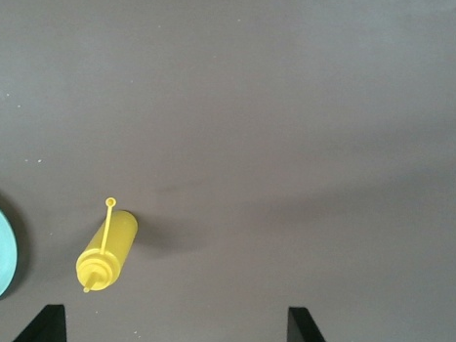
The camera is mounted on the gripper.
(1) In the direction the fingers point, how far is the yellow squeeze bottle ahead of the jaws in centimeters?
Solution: Around 22.6 centimetres forward.
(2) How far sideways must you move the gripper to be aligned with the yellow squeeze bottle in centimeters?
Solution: Should be 9.5 centimetres left.
